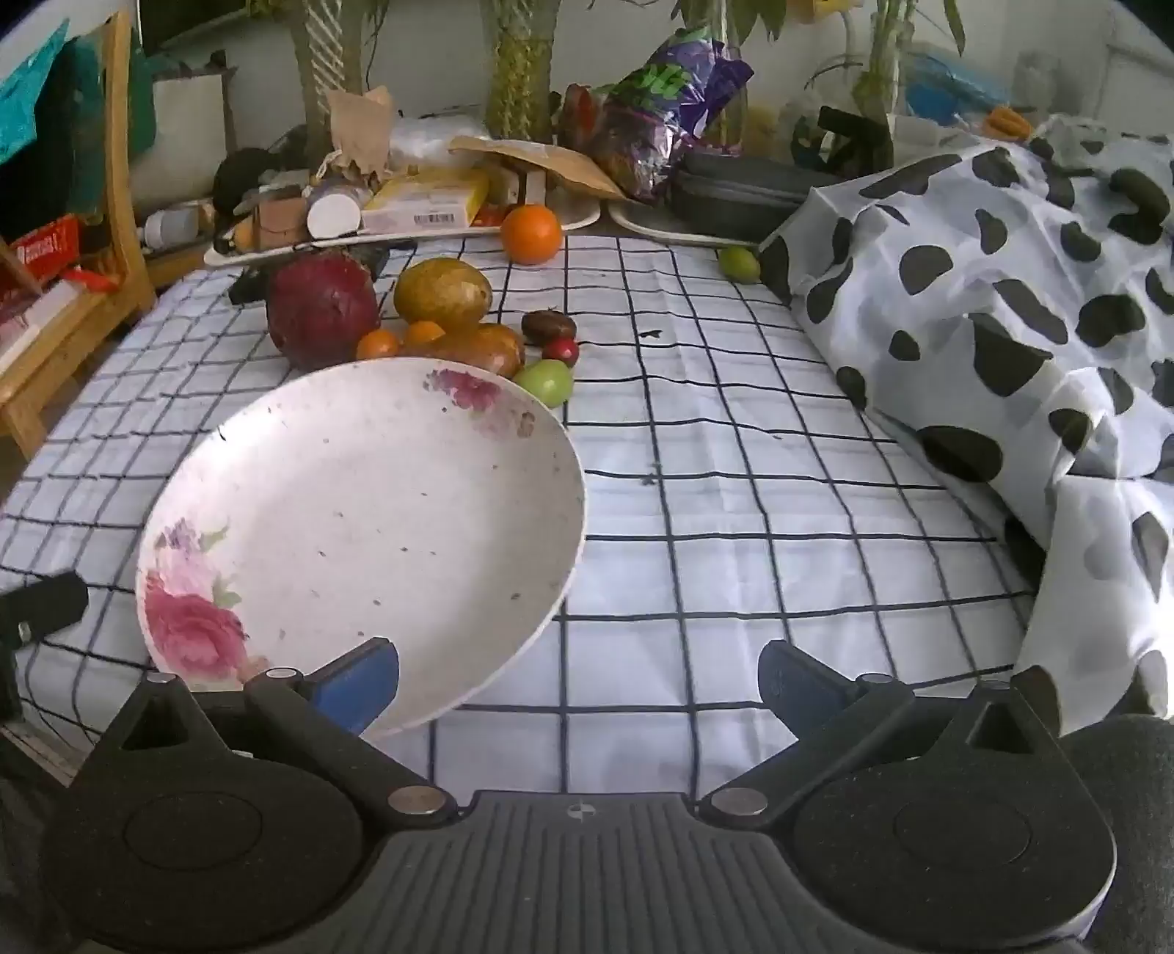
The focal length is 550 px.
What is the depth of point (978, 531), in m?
0.250
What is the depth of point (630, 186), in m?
0.465
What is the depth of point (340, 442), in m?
0.266
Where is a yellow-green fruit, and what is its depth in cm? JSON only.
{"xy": [446, 293], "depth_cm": 31.3}
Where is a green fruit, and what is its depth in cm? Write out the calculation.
Pixel: (548, 379)
Endpoints: (529, 365), (570, 396)
Size in the image = √((570 − 529)² + (396 − 365)²) = 51 px
True size ≈ 2.8 cm
Distance = focal length × true size ÷ size in the image = 550 × 2.8 ÷ 51 = 30.2 cm
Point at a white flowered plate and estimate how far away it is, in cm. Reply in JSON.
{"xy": [405, 501], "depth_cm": 24.4}
